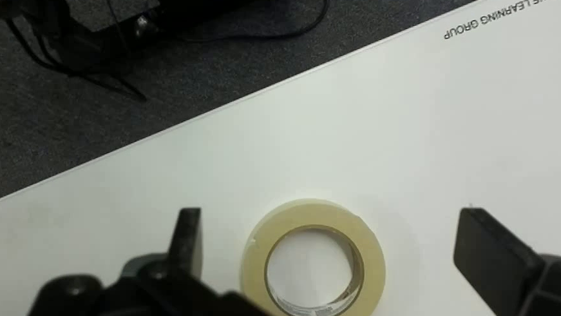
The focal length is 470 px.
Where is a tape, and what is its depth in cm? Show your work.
Position in the image: (301, 215)
Endpoints: (254, 228), (376, 304)
Size in pixels = sqrt((376 - 254)**2 + (304 - 228)**2) = 144 px
Real size ~ 12.0 cm
Distance = focal length * real size / size in pixels = 470 * 12.0 / 144 = 39.2 cm
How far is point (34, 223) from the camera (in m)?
0.416
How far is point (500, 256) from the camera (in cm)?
13.2
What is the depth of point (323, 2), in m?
1.134
